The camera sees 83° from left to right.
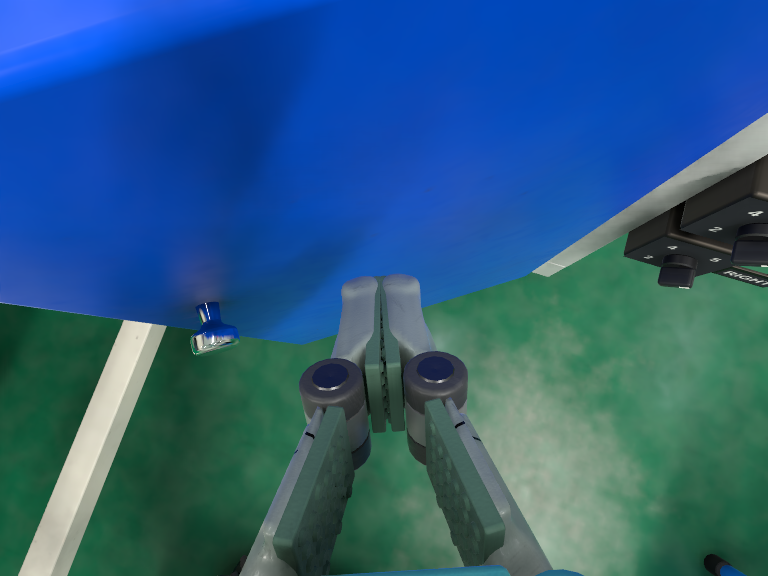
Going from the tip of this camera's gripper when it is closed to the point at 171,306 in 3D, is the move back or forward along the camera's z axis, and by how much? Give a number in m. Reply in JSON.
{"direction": "forward", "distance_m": 0.098}

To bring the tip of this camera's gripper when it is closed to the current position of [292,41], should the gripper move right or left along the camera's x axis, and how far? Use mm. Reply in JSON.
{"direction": "left", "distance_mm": 17}

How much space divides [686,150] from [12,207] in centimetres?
29.6

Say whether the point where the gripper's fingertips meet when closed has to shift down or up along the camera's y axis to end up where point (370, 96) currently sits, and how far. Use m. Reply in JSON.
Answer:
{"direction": "up", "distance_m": 0.060}

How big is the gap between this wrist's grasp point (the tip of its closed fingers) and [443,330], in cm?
63.7

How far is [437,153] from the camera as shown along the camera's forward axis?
149mm

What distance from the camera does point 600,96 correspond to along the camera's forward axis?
5.65 inches

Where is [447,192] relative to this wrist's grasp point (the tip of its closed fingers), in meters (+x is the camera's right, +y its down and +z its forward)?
(0.028, -0.055, 0.054)

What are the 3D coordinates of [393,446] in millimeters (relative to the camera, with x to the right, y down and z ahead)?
(16, 268, 734)

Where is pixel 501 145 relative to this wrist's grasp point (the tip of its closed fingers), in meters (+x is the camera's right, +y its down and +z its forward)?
(0.043, -0.065, 0.022)

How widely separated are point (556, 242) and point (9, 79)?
41.6cm

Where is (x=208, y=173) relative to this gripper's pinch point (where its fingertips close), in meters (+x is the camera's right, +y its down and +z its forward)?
(-0.047, -0.044, -0.018)

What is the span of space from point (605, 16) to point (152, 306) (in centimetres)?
22.2

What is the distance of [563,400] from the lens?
2.407 ft

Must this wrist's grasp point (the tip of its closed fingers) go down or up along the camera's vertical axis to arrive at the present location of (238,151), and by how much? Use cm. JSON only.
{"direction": "up", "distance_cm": 4.8}

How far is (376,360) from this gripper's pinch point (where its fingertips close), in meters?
0.031

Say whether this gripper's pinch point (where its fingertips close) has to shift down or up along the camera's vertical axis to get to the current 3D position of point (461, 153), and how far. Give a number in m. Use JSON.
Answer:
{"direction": "up", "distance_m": 0.061}

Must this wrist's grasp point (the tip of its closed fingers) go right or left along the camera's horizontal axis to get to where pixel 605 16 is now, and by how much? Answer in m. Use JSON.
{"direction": "right", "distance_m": 0.053}

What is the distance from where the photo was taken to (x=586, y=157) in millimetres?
200

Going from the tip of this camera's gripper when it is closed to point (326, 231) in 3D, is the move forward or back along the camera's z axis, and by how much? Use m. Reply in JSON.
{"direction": "forward", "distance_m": 0.056}
